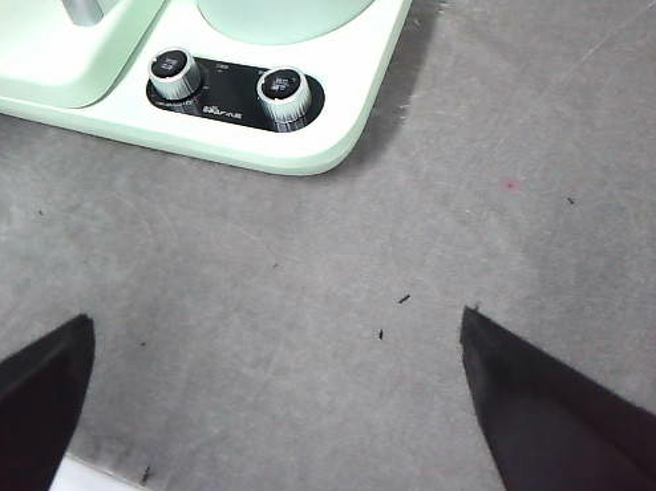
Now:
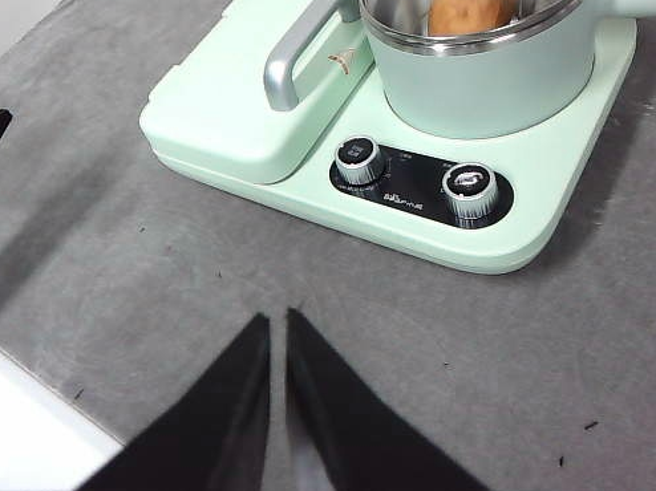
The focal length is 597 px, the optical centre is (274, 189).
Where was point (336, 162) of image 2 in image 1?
[151, 78]
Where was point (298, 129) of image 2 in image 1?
[106, 45]
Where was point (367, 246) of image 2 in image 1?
[194, 163]
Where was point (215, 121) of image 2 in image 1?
[12, 42]
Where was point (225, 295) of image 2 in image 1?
[49, 231]
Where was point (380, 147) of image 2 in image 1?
[195, 60]
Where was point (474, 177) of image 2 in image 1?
[287, 80]
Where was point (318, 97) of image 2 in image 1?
[125, 9]
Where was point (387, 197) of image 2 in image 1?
[206, 109]
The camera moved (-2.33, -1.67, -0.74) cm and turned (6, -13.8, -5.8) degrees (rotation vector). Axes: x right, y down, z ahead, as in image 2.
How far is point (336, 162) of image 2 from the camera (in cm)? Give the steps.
Match in image 1: (151, 78)
Lens distortion: small
Without the rotation = (151, 78) rotated by (-6, 13.8, 5.8) degrees = (305, 139)
Parallax in x = 305 - 336 = -31 px
Pixels from centre = 305 - 274 = 31 px
Depth = (focal length · move right - pixels from centre · move ahead) / parallax = (597 · (-2.33) - 31 · (-0.74)) / (-31) = (-1391.01 - (-22.94)) / (-31) = -1368.07 / (-31) = 44.1 cm
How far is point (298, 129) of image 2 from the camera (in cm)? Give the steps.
Match in image 1: (106, 45)
Lens distortion: small
Without the rotation = (106, 45) rotated by (-6, 13.8, 5.8) degrees = (267, 105)
Parallax in x = 267 - 298 = -31 px
Pixels from centre = 267 - 274 = -7 px
Depth = (focal length · move right - pixels from centre · move ahead) / parallax = (597 · (-2.33) - (-7) · (-0.74)) / (-31) = (-1391.01 - 5.18) / (-31) = -1396.19 / (-31) = 45.0 cm
